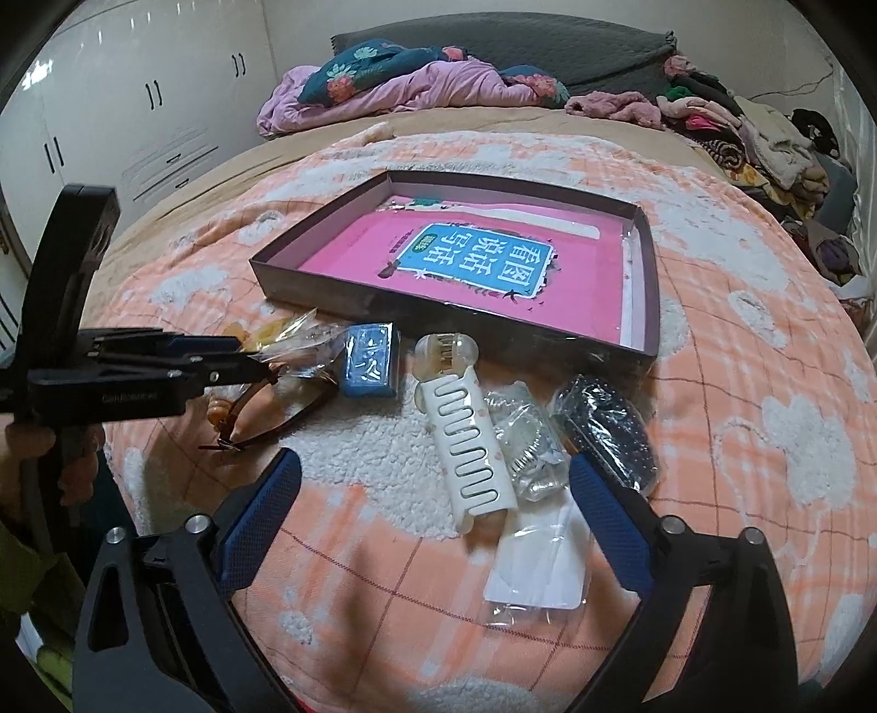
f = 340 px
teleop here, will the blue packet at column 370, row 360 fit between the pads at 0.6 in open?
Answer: no
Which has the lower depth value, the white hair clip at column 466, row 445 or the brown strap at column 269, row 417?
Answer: the white hair clip
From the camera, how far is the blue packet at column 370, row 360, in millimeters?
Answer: 189 mm
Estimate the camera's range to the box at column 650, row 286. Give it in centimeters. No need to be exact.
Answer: 20 cm
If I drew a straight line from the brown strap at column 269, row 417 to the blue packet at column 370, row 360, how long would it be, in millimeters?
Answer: 79 mm
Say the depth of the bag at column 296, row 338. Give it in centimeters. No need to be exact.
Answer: 19 cm
